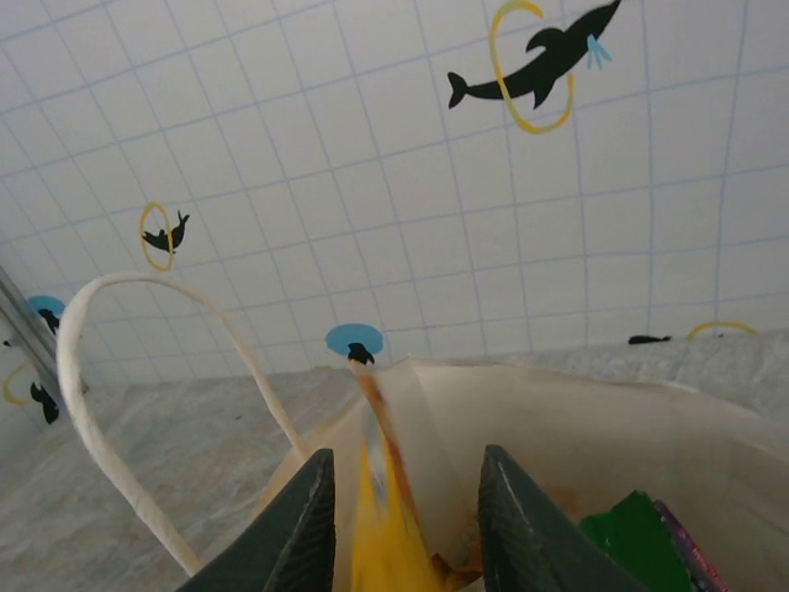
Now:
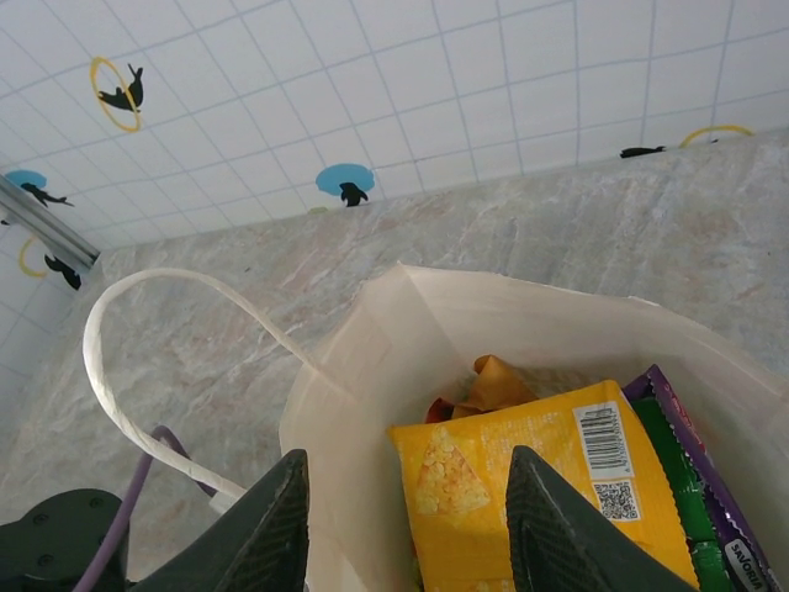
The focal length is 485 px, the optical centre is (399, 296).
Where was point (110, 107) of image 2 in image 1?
[149, 246]
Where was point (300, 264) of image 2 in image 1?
[294, 417]
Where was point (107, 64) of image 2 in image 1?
[160, 209]
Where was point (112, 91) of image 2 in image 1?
[156, 233]
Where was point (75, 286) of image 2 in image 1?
[50, 420]
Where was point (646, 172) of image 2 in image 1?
[656, 356]
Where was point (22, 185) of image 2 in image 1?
[40, 310]
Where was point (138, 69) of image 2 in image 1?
[185, 216]
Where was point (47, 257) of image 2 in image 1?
[34, 385]
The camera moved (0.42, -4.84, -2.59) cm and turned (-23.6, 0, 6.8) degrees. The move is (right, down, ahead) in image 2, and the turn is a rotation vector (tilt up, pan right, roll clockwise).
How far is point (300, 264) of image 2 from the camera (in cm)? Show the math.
Match in image 1: (294, 417)
Lens distortion: small
With the camera's turn undone = (294, 417) rotated by (23.6, 0, -6.8) degrees = (299, 226)
Disparity in y = 226 - 264 = -38 px
Pixels from centre = 226 - 296 = -70 px
Depth = (focal length · move down - pixels from centre · move ahead) / disparity = (485 · (-4.84) - (-70) · (-2.59)) / (-38) = (-2347.4 - 181.3) / (-38) = -2528.7 / (-38) = 66.5 cm
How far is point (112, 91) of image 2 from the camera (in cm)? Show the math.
Match in image 1: (156, 233)
Lens distortion: small
With the camera's turn undone = (156, 233) rotated by (23.6, 0, -6.8) degrees = (102, 42)
Disparity in y = 42 - 91 = -49 px
Pixels from centre = 42 - 296 = -254 px
Depth = (focal length · move down - pixels from centre · move ahead) / disparity = (485 · (-4.84) - (-254) · (-2.59)) / (-49) = (-2347.4 - 657.86) / (-49) = -3005.26 / (-49) = 61.3 cm
